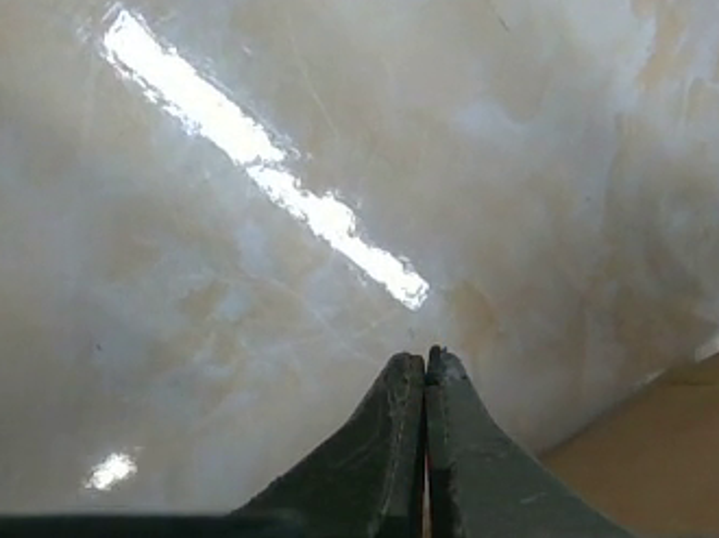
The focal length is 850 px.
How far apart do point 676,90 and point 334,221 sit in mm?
129

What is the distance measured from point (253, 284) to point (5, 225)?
54 millimetres

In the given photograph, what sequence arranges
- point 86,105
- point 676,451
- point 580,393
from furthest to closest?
point 580,393 > point 676,451 > point 86,105

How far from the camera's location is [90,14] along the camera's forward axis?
17.7cm

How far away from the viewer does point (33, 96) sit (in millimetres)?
173

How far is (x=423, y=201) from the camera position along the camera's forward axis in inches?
8.69

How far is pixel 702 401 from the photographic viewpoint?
233mm

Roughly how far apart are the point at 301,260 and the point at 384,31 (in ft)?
0.20

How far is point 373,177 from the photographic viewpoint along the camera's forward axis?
8.37 inches

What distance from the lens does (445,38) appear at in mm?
220

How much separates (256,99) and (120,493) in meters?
0.09

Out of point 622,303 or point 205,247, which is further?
point 622,303

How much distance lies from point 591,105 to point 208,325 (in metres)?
0.13

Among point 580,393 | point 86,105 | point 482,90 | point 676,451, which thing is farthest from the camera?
point 580,393

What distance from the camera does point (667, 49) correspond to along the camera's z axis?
26.1cm

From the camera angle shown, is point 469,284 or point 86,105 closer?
point 86,105

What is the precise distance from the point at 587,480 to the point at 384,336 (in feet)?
0.21

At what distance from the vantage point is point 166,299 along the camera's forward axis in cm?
19.0

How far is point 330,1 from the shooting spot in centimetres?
20.3

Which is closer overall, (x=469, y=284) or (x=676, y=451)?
(x=676, y=451)

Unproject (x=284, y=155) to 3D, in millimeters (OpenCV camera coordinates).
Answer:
(-17, -26, 200)

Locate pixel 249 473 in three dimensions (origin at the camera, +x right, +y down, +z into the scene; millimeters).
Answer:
(-26, 48, 202)

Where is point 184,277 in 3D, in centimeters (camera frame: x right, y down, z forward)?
(-3.8, 0.2, 19.1)
